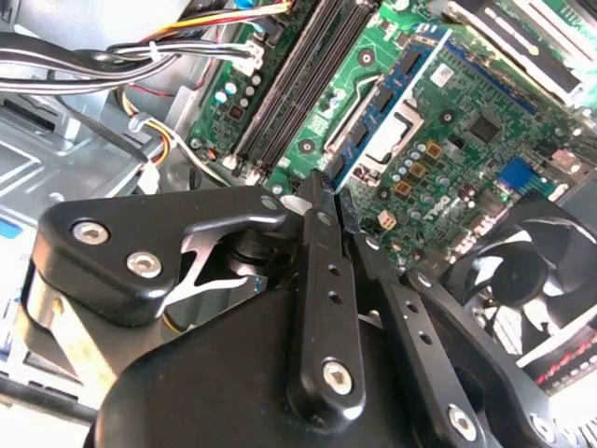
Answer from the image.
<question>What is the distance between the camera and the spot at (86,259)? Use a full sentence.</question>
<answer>From the viewpoint of this photo, the spot at (86,259) is 6.9 cm away.</answer>
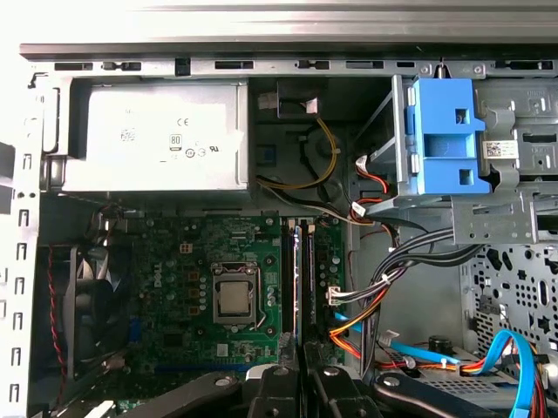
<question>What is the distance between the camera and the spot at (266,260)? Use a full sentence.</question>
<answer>From the viewpoint of this photo, the spot at (266,260) is 37.9 cm away.</answer>
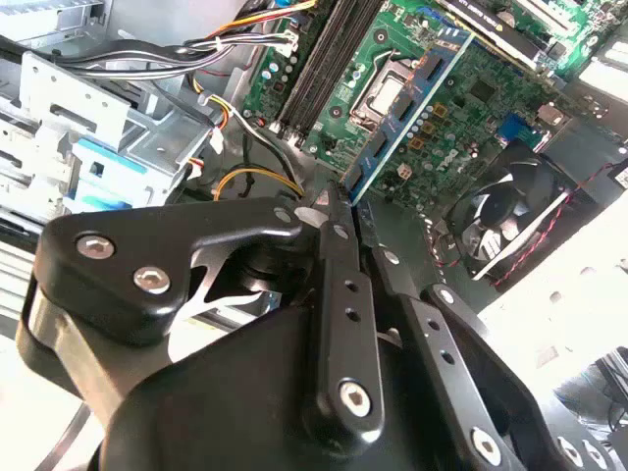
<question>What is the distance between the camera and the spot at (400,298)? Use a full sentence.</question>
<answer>From the viewpoint of this photo, the spot at (400,298) is 10.1 cm away.</answer>
